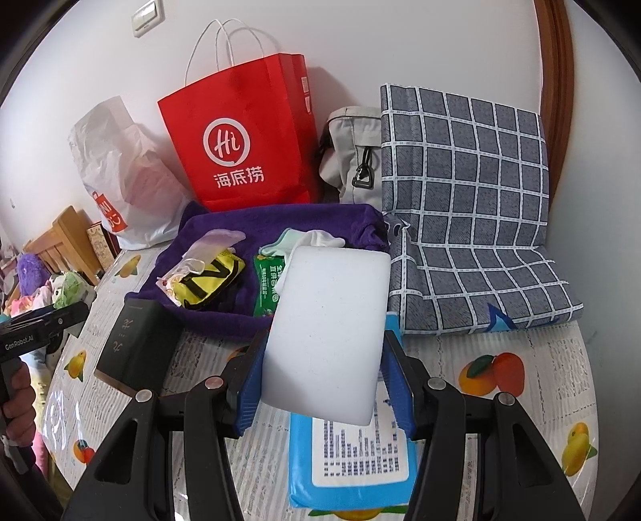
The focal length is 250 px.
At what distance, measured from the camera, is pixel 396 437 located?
13.5cm

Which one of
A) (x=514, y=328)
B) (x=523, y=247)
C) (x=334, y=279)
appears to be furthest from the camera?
(x=523, y=247)

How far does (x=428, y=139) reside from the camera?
248 mm

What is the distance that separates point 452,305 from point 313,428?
0.18 metres

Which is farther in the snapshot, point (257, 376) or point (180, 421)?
point (257, 376)

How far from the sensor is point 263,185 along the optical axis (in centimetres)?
37.6

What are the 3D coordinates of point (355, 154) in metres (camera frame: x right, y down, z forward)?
(0.045, -0.178, 0.341)

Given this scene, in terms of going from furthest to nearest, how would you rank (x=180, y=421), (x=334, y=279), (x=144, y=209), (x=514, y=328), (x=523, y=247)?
(x=144, y=209)
(x=523, y=247)
(x=514, y=328)
(x=334, y=279)
(x=180, y=421)

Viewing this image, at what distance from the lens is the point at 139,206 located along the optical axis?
1.121 ft

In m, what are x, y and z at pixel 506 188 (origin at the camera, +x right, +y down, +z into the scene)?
(0.248, -0.115, 0.259)

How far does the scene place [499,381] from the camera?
0.19 m

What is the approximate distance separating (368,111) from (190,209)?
365mm

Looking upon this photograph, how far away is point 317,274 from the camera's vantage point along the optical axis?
0.371ft

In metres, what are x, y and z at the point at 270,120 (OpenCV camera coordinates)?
(-0.078, -0.216, 0.295)

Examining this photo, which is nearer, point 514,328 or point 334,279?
point 334,279

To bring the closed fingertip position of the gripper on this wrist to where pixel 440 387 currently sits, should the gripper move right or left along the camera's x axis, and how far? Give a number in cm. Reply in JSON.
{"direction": "right", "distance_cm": 3.8}

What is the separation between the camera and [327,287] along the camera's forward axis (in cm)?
10.8

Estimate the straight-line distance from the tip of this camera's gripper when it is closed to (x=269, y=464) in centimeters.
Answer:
15.5

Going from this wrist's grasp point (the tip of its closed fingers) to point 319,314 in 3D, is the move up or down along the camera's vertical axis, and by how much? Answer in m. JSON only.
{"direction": "up", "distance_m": 0.019}

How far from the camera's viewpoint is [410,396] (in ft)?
0.23

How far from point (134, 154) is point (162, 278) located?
9.43 inches

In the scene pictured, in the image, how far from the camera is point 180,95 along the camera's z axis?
261 mm

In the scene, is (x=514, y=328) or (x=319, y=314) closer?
(x=319, y=314)

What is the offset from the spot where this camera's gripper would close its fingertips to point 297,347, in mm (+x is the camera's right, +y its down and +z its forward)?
(-13, -6, -31)

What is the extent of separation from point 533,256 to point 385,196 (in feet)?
0.79

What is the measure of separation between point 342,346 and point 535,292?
0.28 meters

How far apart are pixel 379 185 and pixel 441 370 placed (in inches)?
10.16
